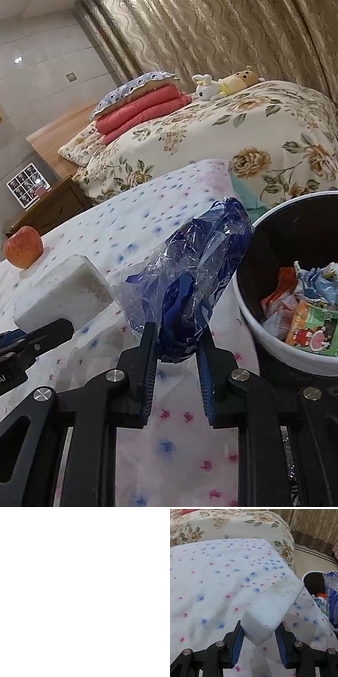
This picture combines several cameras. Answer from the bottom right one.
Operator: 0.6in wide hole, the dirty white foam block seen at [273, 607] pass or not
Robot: No.
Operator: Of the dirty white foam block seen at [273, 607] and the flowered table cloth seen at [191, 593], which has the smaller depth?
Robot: The dirty white foam block.
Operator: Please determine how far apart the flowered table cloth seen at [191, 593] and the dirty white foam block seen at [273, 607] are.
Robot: 6.3in.
